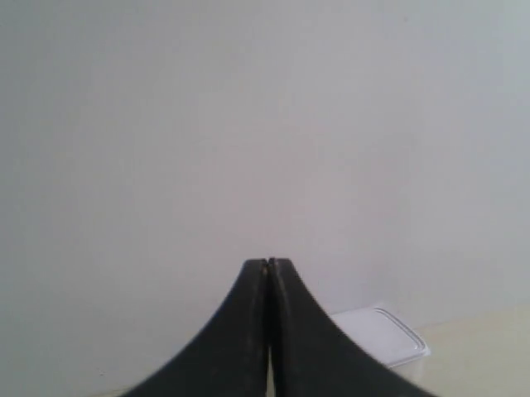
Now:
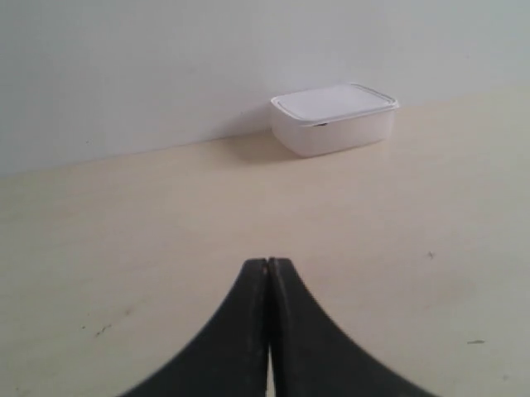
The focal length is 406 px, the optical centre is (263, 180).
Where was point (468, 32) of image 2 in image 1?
[494, 259]
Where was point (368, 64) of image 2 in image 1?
[395, 291]
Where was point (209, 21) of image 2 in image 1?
[238, 261]
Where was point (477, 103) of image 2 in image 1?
[511, 331]
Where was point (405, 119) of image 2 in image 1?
[436, 352]
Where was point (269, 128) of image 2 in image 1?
hidden
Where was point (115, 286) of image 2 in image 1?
out of view
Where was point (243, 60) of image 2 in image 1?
hidden
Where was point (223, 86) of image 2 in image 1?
hidden
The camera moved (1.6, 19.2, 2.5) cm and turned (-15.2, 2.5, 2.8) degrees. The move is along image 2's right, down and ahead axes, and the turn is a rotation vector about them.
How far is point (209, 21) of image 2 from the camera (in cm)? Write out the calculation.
Same point in image 1: (238, 261)
Lens distortion: small
Without the rotation = (238, 261) rotated by (15.2, -2.5, -2.8) degrees = (222, 154)
Shift in y = 154 − 21 = 133 px
Pixels from centre = 154 − 180 = -26 px
Depth = (focal length × move down − pixels from centre × move ahead) / shift = (406 × 19.2 − (-26) × 2.5) / 133 = (7795.2 − (-65)) / 133 = 7860.2 / 133 = 59.1 cm
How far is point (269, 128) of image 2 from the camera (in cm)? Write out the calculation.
Same point in image 1: hidden, so can't triangulate
Depth ≈ 72.5 cm
